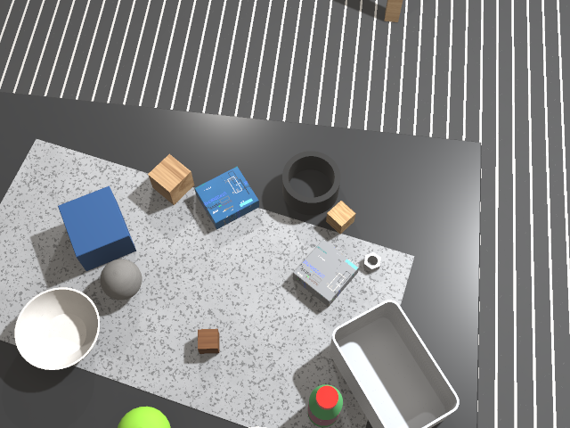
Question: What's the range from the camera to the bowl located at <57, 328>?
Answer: Around 45.0 in

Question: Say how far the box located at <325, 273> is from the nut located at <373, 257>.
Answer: Around 3.5 in

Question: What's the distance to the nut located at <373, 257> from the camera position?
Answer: Around 46.8 in

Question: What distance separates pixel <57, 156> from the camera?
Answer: Around 50.2 in

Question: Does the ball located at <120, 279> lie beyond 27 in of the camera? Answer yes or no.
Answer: Yes

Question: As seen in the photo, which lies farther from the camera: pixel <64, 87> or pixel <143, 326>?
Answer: Pixel <64, 87>

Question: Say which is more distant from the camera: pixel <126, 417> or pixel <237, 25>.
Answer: Pixel <237, 25>

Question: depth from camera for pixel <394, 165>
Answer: Around 50.0 in

